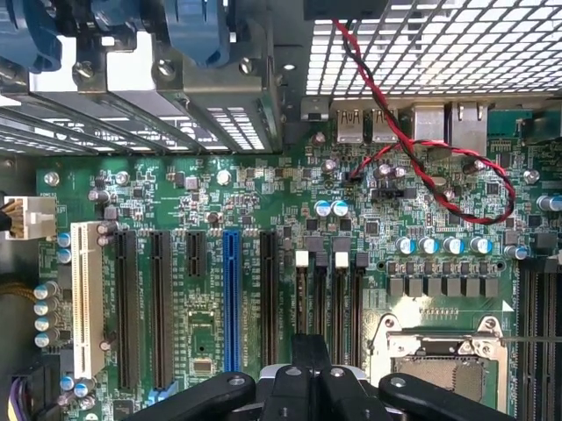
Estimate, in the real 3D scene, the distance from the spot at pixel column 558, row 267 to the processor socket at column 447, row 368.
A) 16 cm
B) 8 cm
B
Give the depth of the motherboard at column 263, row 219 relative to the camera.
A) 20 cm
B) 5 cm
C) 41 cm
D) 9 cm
A
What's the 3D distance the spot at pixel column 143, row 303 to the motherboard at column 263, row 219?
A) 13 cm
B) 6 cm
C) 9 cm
C
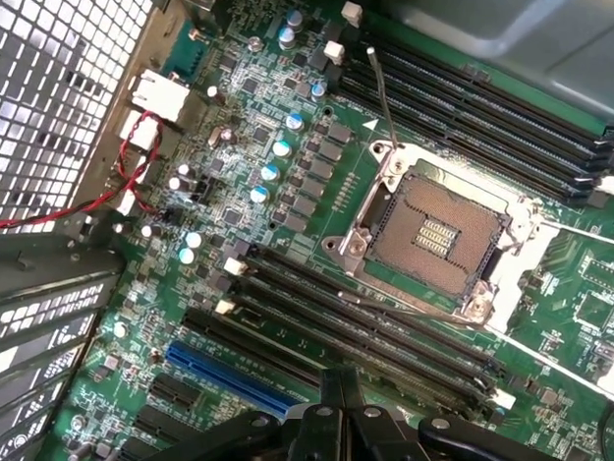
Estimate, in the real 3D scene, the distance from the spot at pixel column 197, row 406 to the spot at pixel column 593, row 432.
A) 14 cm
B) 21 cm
B
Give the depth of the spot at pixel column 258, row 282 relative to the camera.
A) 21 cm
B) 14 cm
A
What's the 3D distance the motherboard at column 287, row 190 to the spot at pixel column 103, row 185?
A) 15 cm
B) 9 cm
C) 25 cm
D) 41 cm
B
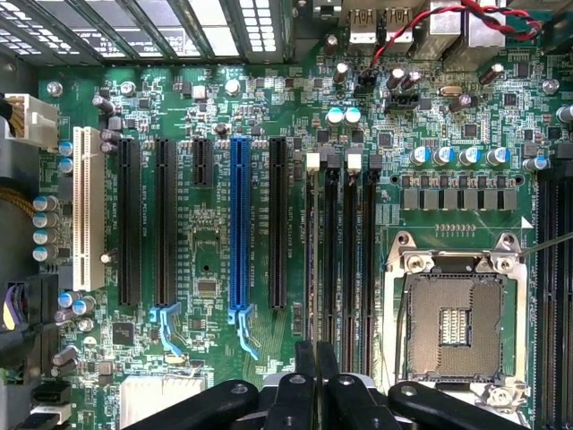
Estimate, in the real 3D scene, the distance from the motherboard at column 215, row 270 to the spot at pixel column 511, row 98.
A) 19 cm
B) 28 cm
A
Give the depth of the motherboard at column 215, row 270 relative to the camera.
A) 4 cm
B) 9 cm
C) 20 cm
C
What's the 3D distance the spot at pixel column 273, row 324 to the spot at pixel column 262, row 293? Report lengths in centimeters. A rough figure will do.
2 cm.
